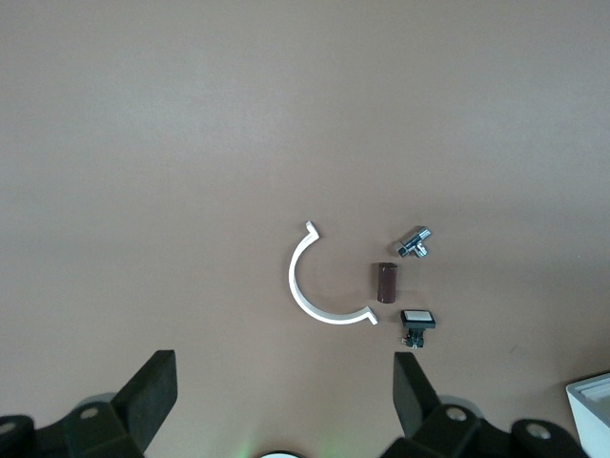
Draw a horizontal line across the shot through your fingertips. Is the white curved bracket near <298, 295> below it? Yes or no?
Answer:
No.
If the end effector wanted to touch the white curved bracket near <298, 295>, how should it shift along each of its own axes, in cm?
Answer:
It's 0.6 centimeters left, 7.8 centimeters down and 43.7 centimeters forward.
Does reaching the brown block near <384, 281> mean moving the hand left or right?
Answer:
Looks like right.
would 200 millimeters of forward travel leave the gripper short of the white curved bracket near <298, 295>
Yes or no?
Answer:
yes
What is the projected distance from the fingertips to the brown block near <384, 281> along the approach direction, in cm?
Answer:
Around 42.3 centimeters forward.
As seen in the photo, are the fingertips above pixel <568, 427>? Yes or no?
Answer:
Yes.
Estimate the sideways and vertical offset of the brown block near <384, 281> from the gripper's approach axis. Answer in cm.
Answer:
To line the gripper up with the brown block near <384, 281> in its own frame, it should move 13.2 centimeters right and 5.3 centimeters down.
